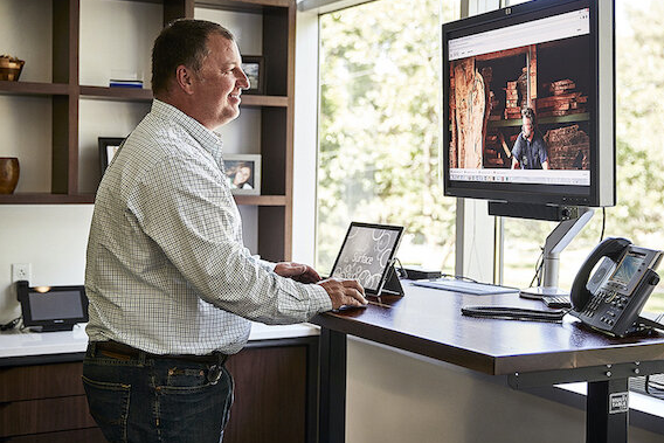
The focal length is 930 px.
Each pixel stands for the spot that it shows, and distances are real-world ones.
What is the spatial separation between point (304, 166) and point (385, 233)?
186 cm

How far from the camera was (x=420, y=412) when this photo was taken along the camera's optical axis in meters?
3.29

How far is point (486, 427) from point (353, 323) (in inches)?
42.1

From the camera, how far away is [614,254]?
2008 mm

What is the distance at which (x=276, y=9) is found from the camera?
410 cm

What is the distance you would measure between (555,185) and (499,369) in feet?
2.52

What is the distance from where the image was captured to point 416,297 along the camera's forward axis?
2441 millimetres

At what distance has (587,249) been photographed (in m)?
2.86

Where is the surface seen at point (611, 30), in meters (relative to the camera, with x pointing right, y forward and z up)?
(0.65, 2.14, 0.44)

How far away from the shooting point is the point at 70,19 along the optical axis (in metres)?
3.60

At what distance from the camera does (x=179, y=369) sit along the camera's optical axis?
2172 mm

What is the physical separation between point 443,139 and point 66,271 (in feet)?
6.07

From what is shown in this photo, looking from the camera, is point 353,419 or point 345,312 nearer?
point 345,312

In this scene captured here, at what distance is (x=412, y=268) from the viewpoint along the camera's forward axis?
9.71ft

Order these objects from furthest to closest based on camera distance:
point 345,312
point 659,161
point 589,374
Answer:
point 659,161, point 345,312, point 589,374

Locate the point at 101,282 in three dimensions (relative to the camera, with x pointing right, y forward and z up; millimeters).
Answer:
(-529, 2173, -139)

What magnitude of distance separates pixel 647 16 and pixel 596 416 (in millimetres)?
1242

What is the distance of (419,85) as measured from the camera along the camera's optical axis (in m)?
3.58

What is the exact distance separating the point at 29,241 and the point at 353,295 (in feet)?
6.72

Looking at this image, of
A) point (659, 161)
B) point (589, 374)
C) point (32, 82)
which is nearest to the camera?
point (589, 374)

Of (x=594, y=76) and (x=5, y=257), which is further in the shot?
(x=5, y=257)

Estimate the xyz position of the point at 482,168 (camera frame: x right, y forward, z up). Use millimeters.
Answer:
(420, 2593, 147)

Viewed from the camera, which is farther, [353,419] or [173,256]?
[353,419]
